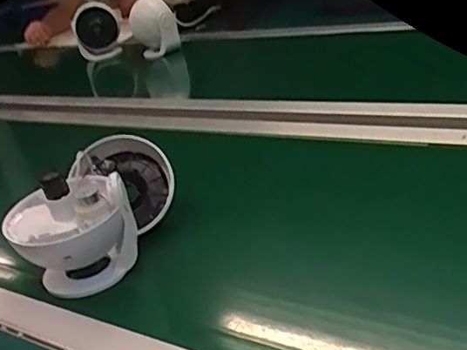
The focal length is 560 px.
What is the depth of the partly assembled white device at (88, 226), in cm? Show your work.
Opposite edges: (28, 261), (164, 152)
Actual size ≈ 18.7 cm
Size in the image = √((164 - 28)² + (261 - 152)²) = 174 px
Depth = focal length · actual size / size in the image = 560 · 18.7 / 174 = 60.2 cm
